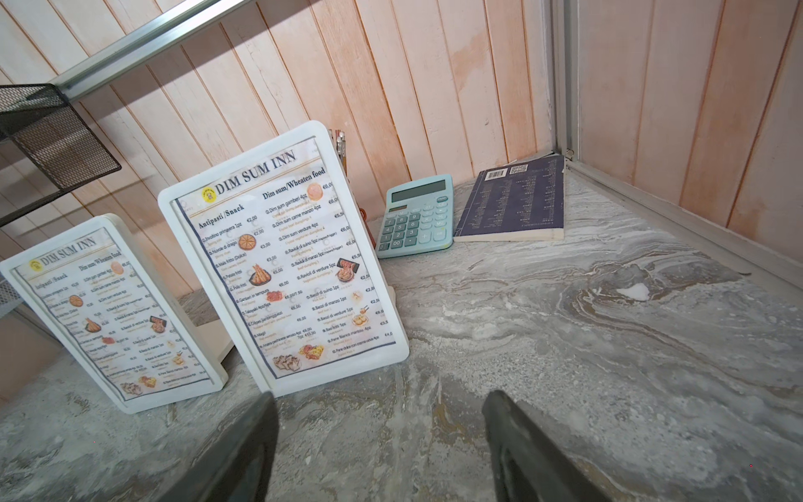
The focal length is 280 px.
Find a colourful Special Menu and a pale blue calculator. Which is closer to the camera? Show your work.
Colourful Special Menu: pixel (266, 218), depth ≈ 26.2 cm
Pale blue calculator: pixel (416, 225), depth ≈ 44.0 cm
Depths: 26.2 < 44.0
Closer to the camera: colourful Special Menu
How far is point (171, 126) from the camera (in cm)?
50.8
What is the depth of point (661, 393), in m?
0.19
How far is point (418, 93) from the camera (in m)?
0.49
